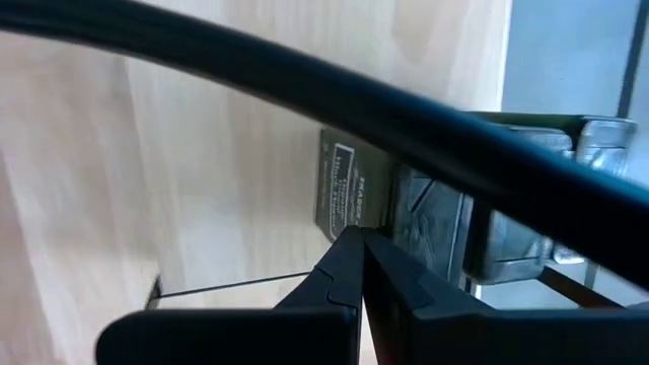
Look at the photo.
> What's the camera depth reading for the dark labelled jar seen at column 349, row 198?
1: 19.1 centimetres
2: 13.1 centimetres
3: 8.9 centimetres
2
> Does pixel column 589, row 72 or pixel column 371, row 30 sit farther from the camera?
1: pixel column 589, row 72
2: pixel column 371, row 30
1
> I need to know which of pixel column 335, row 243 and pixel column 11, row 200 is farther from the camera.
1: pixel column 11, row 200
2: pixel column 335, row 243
1
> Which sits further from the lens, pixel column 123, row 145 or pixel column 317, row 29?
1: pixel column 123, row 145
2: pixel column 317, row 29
1
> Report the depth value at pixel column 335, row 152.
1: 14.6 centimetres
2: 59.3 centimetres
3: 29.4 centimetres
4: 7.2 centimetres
1
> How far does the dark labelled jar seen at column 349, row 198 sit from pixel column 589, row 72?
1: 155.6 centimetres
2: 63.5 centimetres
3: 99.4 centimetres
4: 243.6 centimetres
1
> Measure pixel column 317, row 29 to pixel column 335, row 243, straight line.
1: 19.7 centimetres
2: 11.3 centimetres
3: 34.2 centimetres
2
